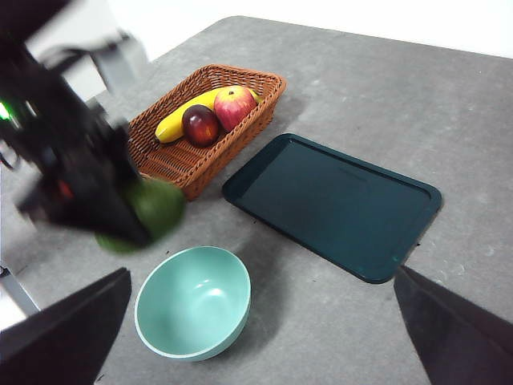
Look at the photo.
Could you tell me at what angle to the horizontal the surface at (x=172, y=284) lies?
66°
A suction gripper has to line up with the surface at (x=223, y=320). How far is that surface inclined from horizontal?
9°
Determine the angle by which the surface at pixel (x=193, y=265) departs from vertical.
22°
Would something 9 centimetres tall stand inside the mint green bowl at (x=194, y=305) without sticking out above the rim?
no
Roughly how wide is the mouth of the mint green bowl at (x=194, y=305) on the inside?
11 centimetres
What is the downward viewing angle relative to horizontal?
46°
